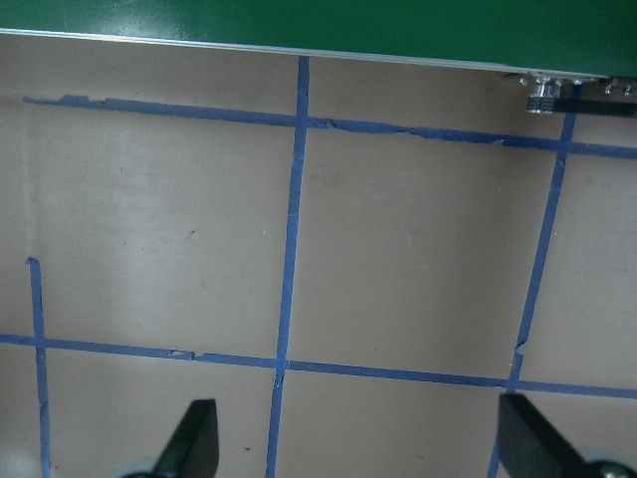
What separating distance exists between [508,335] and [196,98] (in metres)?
0.374

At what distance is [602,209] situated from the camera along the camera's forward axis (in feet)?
1.412

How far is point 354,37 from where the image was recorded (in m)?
0.328

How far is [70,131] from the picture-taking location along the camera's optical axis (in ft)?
1.375

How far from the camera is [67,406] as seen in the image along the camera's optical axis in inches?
19.23

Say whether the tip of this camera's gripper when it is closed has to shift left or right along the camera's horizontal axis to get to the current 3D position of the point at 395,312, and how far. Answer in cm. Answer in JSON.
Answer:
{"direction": "right", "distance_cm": 6.2}

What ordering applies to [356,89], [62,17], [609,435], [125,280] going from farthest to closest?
1. [609,435]
2. [125,280]
3. [356,89]
4. [62,17]

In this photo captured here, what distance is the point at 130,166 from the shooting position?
42.6 cm

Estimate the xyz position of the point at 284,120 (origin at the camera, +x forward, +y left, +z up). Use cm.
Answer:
(41.5, 3.3, 10.6)

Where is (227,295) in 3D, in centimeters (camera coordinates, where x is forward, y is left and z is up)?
(45.6, 9.2, -5.5)

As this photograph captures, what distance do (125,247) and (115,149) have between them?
0.092 m

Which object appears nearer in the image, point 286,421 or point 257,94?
point 257,94

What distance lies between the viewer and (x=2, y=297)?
459 mm

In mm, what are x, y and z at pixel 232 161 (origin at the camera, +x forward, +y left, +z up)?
(424, 81, 71)

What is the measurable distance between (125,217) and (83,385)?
19.0 cm

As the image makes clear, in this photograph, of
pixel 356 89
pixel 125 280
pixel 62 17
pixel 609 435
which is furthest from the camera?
pixel 609 435

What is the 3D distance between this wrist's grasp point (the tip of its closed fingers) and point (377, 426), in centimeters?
36.1

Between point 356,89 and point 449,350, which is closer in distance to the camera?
point 356,89

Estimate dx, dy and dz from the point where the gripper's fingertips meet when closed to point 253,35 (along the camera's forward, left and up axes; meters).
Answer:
(0.168, 0.059, 0.202)

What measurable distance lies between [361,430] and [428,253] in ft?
0.670

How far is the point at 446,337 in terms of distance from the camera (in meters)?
0.464

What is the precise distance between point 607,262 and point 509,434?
379 millimetres

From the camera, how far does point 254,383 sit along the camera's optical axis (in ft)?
1.572

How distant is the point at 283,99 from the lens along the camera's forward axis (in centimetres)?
41.0

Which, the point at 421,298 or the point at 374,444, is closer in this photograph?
the point at 421,298

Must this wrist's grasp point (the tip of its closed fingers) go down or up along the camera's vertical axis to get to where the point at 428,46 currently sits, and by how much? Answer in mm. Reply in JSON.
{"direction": "up", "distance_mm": 195}

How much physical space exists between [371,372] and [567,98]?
0.307 meters
